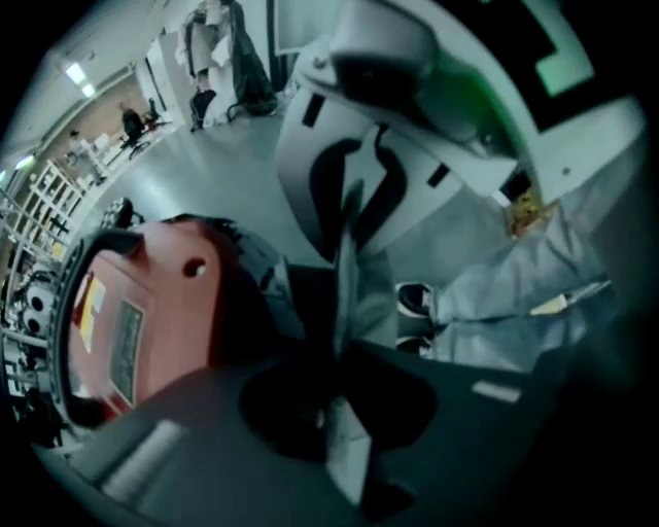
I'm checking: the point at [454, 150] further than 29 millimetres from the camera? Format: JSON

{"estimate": true}

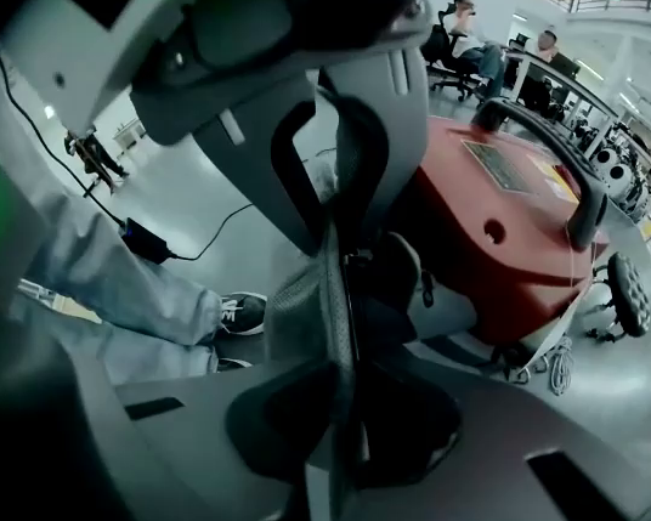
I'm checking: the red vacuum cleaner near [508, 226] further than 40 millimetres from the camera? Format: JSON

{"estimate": true}

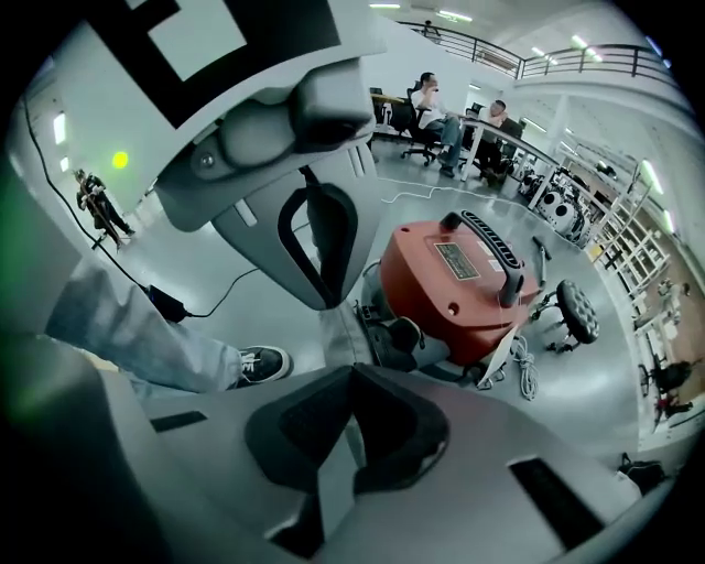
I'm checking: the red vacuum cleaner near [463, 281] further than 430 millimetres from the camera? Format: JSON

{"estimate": false}

